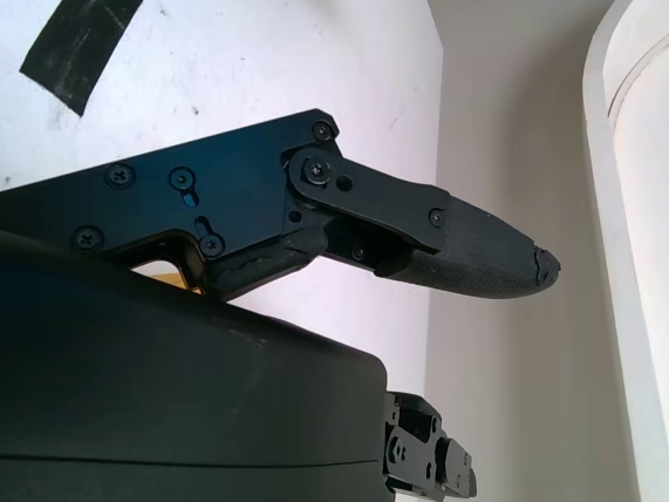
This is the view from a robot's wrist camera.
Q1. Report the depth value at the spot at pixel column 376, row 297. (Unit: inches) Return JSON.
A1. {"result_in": 20.8}

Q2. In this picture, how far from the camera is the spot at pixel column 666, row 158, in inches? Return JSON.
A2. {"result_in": 27.9}

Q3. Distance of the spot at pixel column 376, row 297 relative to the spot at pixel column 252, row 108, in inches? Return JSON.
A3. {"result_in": 10.6}

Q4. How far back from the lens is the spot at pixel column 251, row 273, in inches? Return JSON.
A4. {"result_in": 3.3}

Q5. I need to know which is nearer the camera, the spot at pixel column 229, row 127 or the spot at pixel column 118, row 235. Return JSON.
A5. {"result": "spot at pixel column 118, row 235"}

